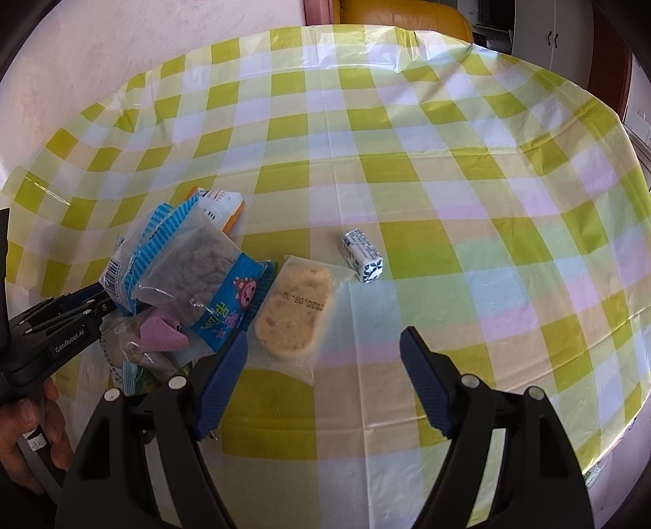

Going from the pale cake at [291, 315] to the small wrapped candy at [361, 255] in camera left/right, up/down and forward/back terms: 1.7 inches to the right, 1.4 inches up and 0.7 inches forward.
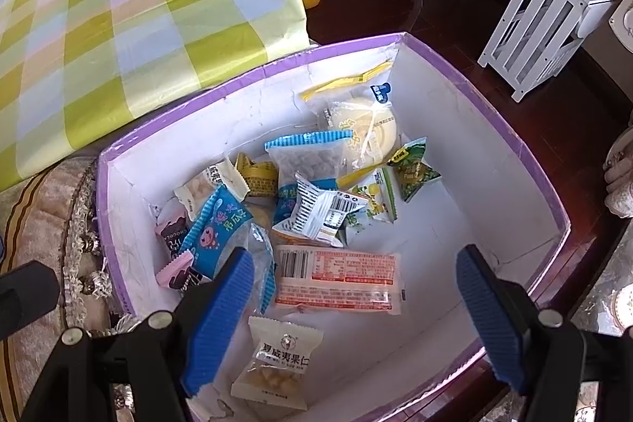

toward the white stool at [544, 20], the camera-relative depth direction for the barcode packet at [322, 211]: farther
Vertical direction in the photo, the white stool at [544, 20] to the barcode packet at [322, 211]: down.
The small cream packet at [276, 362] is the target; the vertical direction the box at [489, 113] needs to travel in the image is down.
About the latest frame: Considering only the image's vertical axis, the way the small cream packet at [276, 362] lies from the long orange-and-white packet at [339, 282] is down.
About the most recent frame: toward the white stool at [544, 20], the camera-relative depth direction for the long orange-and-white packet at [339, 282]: farther
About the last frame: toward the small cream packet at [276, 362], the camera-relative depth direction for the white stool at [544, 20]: closer
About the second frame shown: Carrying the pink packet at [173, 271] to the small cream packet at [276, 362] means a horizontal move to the right in the frame.
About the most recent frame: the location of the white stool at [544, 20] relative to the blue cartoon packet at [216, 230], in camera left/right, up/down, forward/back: 27.4 inches to the right, 19.9 inches up and 24.0 inches forward
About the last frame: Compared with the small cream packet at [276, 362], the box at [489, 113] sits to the right in the photo.
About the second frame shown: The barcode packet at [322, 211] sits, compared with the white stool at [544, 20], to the left in the photo.
